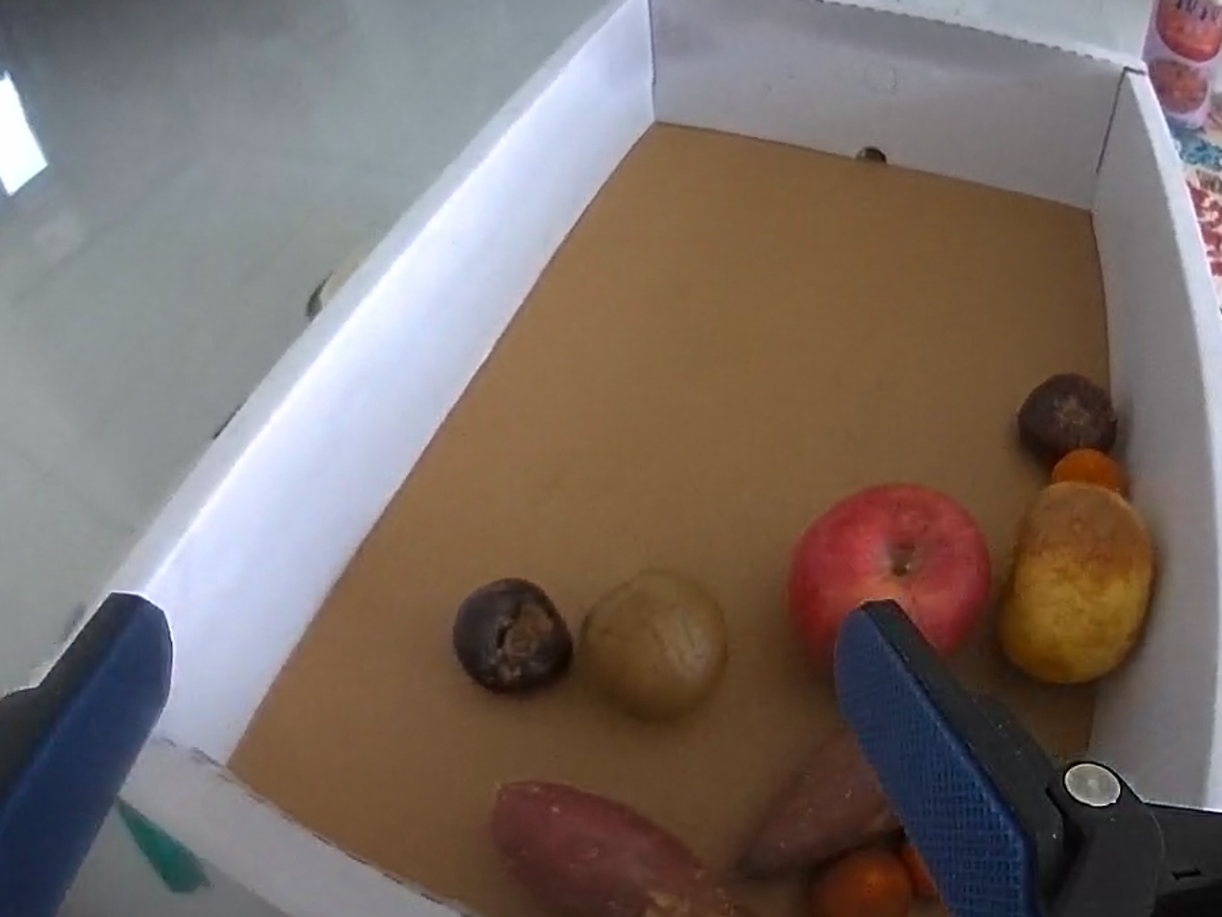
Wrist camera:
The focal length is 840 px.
### Picture a shutter sliding up over the image from the bottom. Which gets covered first: the sweet potato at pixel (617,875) or the round olive-brown fruit at pixel (655,636)?
The sweet potato

### With y measured upward from the image's bottom edge, is the y of the round olive-brown fruit at pixel (655,636) less than the y of the sweet potato?
No

